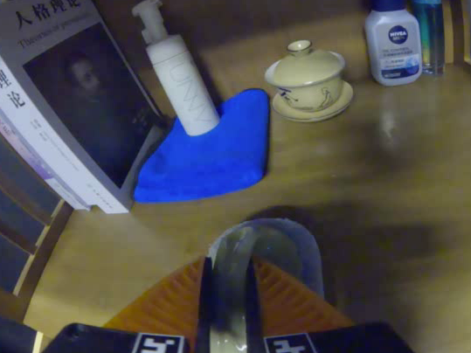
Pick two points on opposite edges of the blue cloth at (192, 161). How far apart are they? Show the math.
Physical size: about 14.4 cm
Opposite edges: (135, 186), (267, 129)
Apparent size = sqrt((267 - 135)^2 + (186 - 129)^2) = 144 px
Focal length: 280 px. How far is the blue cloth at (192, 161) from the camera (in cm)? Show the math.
Depth = focal length * physical size / apparent size = 280 * 14.4 / 144 = 28.0 cm
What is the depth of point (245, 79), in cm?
33.4
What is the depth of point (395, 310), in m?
0.11
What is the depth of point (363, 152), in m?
0.23
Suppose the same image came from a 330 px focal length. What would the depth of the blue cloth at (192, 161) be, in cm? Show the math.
Depth = focal length * physical size / apparent size = 330 * 14.4 / 144 = 33.0 cm
